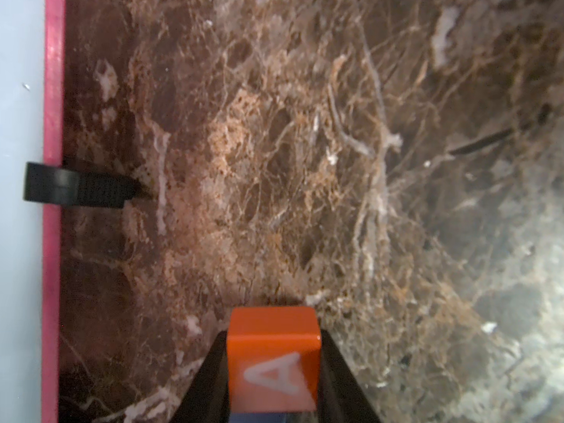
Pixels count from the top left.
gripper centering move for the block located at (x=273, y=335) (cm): left by 0.0, then up by 1.5
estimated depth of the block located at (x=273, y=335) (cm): 8.1
